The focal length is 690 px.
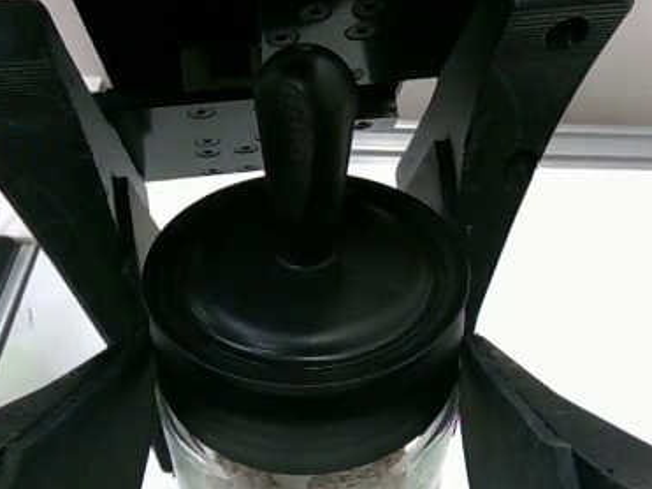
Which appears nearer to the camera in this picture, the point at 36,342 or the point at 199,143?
the point at 199,143

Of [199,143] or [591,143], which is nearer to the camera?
[199,143]

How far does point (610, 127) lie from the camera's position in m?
0.63

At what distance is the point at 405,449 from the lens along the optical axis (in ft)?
0.42

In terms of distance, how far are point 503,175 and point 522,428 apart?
0.06 metres

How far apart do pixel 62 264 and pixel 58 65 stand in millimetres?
49

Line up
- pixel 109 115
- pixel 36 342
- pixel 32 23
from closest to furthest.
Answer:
pixel 32 23
pixel 109 115
pixel 36 342

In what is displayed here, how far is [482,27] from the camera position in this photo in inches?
4.62

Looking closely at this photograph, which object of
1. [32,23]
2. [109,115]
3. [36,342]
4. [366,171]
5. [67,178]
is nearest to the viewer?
[32,23]

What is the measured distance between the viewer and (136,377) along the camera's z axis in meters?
0.13

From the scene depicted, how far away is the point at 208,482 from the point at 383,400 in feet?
0.14

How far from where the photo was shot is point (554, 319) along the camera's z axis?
476 millimetres

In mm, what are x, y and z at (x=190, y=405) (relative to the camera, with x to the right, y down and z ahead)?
(-24, 29, 122)

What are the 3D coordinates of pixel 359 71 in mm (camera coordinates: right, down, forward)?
(7, -35, 140)

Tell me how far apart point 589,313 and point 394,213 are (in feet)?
1.27

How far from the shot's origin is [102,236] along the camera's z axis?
136 millimetres

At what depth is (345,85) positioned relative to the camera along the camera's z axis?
102 millimetres

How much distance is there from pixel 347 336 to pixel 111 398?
41 millimetres

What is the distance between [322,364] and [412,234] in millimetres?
34

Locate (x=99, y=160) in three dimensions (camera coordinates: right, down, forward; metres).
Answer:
(-0.041, -0.015, 0.125)

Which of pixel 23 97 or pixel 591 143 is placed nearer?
pixel 23 97

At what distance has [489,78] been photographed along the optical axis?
0.389ft

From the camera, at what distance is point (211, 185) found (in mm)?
563
